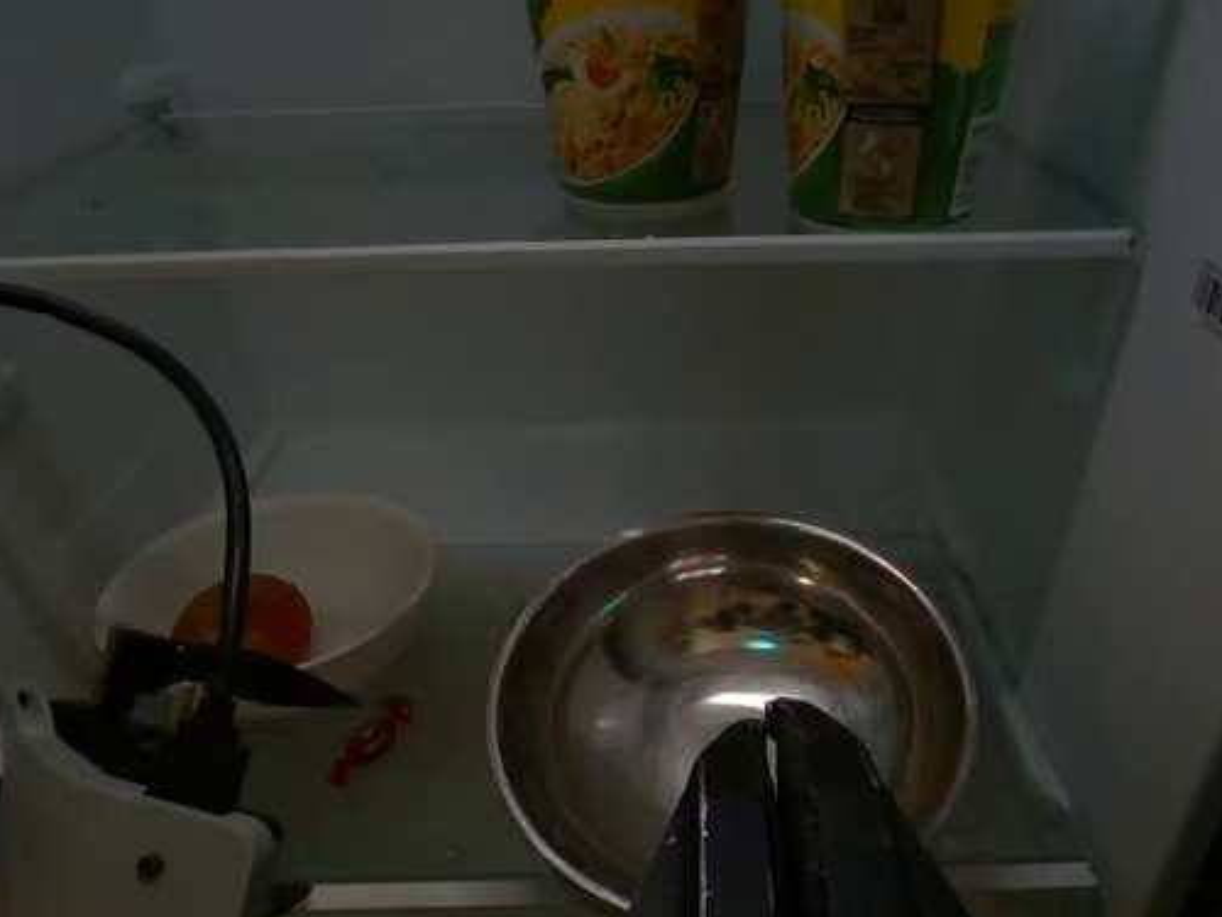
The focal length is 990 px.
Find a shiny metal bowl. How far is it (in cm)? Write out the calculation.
Location: (873, 654)
Edges: (491, 756), (952, 635)
Span in pixels = √((952 - 491)² + (756 - 635)²) = 477 px
Real span ≈ 17.9 cm
Distance = focal length · real span / span in pixels = 990 · 17.9 / 477 = 37.2 cm
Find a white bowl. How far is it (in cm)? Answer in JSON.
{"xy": [358, 556], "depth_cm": 50.1}
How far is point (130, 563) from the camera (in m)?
0.474
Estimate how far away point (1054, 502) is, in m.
0.394
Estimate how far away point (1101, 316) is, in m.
0.349
